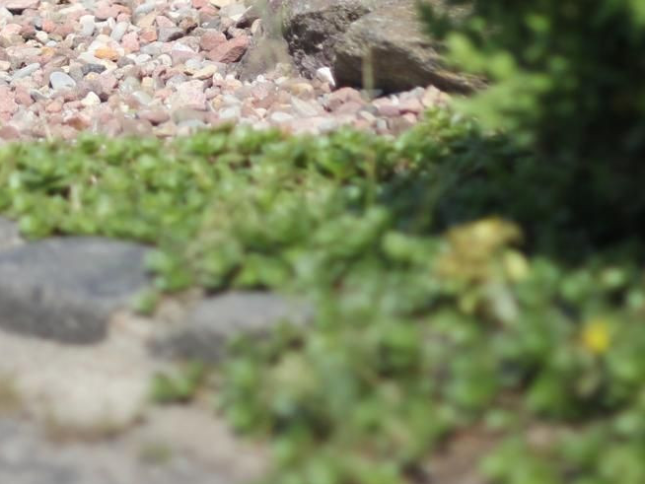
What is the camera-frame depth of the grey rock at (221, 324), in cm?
525.4
